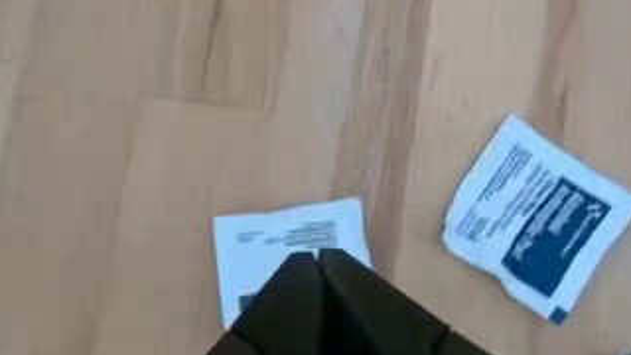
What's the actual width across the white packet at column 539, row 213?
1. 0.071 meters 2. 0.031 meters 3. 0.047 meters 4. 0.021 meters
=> 3
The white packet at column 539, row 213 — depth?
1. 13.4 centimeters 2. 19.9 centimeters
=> 2
